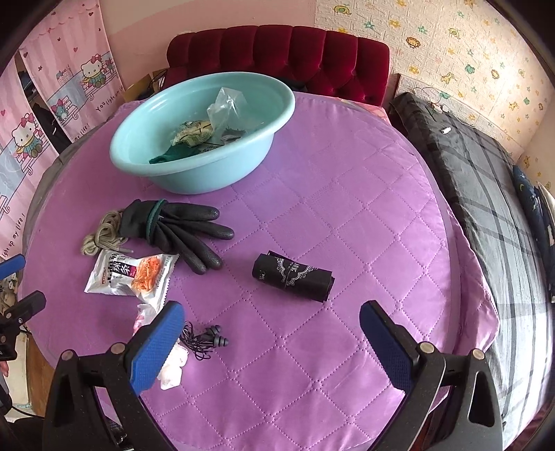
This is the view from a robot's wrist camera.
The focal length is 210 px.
Which is larger in real life: the light blue basin seen at x=194, y=180 or the black folded roll seen at x=295, y=278? light blue basin
left or right: which way should the light blue basin seen at x=194, y=180 move to be centred horizontally in the shot? right
Imagine someone sliding the crumpled white-and-red bag seen at x=172, y=368 over to the black folded roll seen at x=295, y=278. Right or left, in the image? right
If the black folded roll seen at x=295, y=278 were picked up and set down at the silver snack packet seen at x=132, y=274, which way would it have moved across the image: left or right? left
Compared to the silver snack packet seen at x=132, y=274, which way vertically is the light blue basin seen at x=194, y=180 in the image, down or up? up
The crumpled white-and-red bag seen at x=172, y=368 is the goal: which vertical direction on screen gets the light blue basin seen at x=194, y=180 there? down
Down or up in the picture: which way must the light blue basin seen at x=194, y=180 go to end up at the black folded roll seen at x=295, y=278? down
